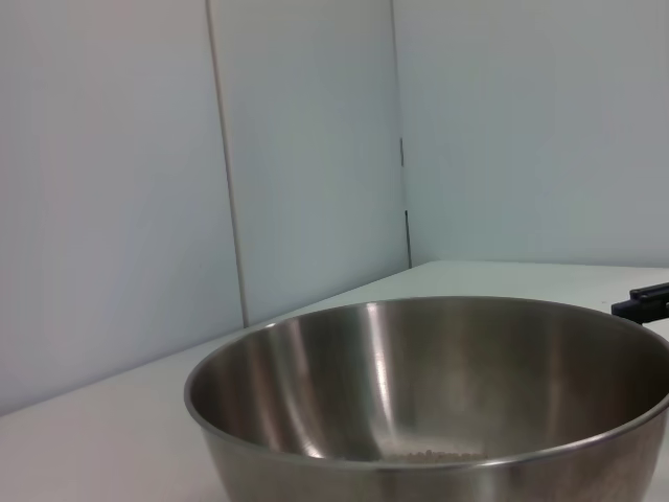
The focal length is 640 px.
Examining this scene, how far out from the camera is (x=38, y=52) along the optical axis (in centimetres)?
55.2

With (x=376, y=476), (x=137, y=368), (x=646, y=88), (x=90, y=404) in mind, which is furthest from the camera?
(x=646, y=88)

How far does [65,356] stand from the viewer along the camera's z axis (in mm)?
587

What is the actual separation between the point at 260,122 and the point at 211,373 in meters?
0.48

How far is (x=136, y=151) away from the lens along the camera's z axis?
632 millimetres

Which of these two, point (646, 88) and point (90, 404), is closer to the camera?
point (90, 404)

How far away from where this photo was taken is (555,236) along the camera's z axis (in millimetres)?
885

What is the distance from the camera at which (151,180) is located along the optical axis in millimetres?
647

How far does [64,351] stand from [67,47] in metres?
0.27

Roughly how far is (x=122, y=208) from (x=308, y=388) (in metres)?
0.33

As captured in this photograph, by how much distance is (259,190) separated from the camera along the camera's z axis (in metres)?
0.76

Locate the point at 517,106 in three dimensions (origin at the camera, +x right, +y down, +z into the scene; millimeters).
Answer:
(260, -202, 876)

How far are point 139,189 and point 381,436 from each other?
373mm

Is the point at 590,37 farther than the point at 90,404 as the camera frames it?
Yes

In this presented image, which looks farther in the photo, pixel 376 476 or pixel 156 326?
pixel 156 326

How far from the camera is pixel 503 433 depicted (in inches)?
14.68

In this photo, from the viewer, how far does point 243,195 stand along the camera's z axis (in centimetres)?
74.3

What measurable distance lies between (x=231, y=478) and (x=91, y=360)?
1.329 ft

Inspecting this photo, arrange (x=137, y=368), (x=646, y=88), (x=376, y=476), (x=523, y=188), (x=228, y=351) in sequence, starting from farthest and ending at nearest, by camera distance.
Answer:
(x=523, y=188) → (x=646, y=88) → (x=137, y=368) → (x=228, y=351) → (x=376, y=476)

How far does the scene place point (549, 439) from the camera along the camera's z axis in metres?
0.35

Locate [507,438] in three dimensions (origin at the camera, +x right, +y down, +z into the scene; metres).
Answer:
(0.104, 0.107, 0.370)

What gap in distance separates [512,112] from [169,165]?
19.03 inches

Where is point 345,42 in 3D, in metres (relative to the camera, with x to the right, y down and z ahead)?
(0.025, -0.290, 0.877)
